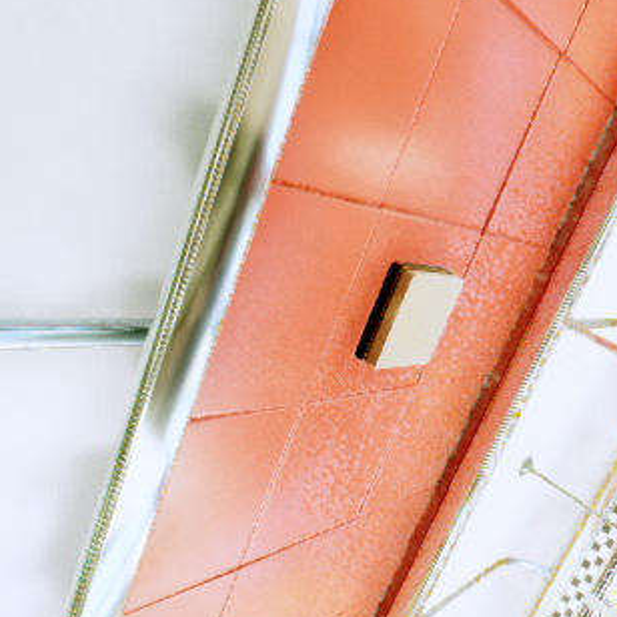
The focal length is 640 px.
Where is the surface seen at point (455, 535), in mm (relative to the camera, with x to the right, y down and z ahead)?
(762, 1161, 3177)

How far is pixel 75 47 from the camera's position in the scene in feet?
3.29

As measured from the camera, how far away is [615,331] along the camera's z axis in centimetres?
394

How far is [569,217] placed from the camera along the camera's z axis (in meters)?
2.79

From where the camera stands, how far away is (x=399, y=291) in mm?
2010

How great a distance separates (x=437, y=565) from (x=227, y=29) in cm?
285

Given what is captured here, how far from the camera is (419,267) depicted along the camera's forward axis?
2.10 meters

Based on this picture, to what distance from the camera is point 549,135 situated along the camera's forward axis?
2368 millimetres

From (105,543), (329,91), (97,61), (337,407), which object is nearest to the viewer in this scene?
(97,61)

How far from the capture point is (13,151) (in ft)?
3.32

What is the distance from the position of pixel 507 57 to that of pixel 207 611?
2.09 metres

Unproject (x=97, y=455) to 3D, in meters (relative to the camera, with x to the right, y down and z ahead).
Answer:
(-0.44, 0.31, 1.40)

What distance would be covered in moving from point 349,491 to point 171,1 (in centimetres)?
199

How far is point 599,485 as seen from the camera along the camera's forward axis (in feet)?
14.4

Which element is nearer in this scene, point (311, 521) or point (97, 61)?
point (97, 61)

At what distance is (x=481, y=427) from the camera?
3029 millimetres

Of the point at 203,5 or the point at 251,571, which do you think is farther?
the point at 251,571

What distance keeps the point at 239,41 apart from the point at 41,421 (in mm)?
783

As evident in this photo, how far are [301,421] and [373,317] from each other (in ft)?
1.35

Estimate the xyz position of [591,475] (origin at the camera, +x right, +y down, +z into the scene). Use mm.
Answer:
(2069, 1216, 4418)

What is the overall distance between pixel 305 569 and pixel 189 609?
61 centimetres

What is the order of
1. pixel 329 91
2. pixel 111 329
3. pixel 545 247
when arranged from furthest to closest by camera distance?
1. pixel 545 247
2. pixel 329 91
3. pixel 111 329

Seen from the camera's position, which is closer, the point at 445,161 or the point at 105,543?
the point at 105,543
